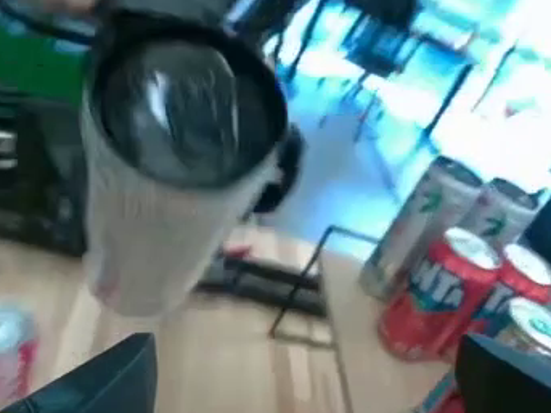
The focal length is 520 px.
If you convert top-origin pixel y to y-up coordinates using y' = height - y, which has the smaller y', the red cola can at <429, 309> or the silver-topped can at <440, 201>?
The red cola can
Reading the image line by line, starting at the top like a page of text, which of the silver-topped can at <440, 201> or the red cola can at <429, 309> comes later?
The red cola can
